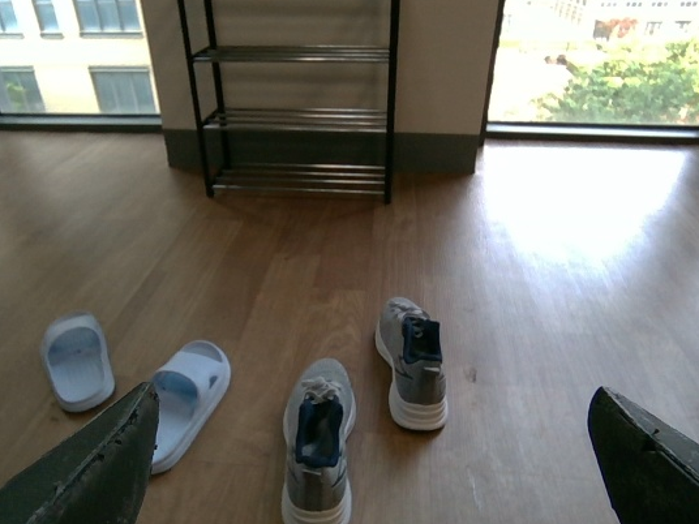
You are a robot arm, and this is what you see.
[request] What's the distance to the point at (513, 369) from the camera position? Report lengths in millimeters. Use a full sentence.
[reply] The point at (513, 369) has a depth from the camera of 853 mm.
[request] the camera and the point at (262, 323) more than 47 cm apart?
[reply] yes
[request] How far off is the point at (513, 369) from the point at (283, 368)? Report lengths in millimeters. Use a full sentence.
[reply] The estimated distance from the point at (513, 369) to the point at (283, 368) is 377 mm.
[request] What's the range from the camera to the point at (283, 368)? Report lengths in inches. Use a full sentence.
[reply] From where the picture was taken, the point at (283, 368) is about 33.5 in away.
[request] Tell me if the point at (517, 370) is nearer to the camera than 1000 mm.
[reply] yes
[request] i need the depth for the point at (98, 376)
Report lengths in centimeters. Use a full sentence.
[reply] The point at (98, 376) is at a depth of 79.1 cm.
